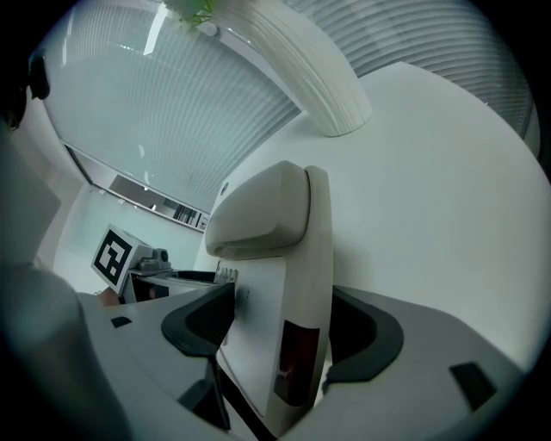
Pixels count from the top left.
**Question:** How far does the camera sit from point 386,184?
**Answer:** Roughly 89 mm.

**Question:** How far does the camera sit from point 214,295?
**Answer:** Roughly 62 mm.

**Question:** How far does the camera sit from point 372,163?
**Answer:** Roughly 104 mm.

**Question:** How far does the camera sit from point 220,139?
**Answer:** Roughly 428 mm.

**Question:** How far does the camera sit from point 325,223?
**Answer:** Roughly 60 mm.

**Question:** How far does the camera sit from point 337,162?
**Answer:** Roughly 140 mm.

